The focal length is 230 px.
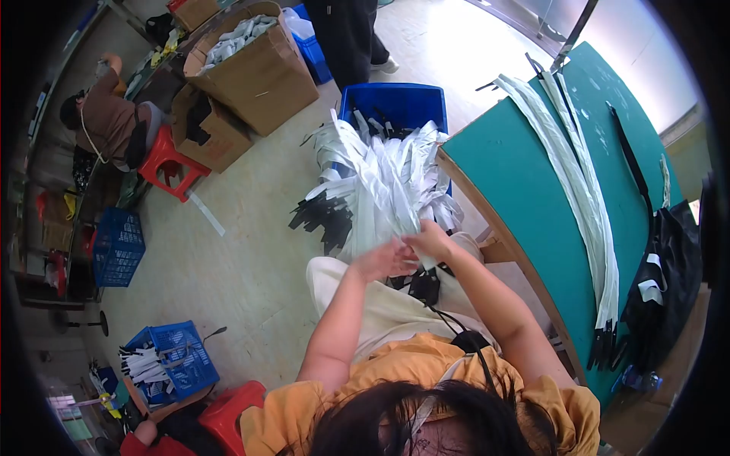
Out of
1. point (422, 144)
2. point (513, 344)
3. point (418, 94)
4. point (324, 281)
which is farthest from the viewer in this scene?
point (418, 94)

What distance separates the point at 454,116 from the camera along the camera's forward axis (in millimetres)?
1139

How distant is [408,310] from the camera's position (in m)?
0.502

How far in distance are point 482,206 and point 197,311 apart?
1686mm

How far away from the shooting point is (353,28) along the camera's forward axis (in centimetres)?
58.3

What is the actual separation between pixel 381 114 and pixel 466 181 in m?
0.775

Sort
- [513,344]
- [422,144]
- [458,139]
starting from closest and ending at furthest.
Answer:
[513,344], [458,139], [422,144]

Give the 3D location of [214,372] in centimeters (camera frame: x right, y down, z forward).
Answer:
(-100.6, 95.7, 111.2)

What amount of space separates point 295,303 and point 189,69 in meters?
1.465

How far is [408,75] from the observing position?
125.0cm

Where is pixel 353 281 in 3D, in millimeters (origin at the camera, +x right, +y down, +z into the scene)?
(-21, 99, 440)

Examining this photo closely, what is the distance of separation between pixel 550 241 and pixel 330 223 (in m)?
0.618

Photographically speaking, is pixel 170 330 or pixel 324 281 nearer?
pixel 324 281

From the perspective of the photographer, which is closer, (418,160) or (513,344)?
(513,344)

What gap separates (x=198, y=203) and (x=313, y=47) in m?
1.227

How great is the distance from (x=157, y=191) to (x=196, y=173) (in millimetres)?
552

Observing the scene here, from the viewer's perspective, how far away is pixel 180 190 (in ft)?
4.096

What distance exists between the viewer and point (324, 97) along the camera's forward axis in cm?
128.7

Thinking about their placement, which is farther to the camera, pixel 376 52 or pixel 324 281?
pixel 376 52

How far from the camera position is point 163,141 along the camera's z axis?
916mm

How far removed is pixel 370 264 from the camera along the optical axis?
0.441m

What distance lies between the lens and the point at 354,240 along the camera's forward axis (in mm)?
658

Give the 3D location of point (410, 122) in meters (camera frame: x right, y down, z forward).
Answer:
(0.221, -0.518, 1.019)
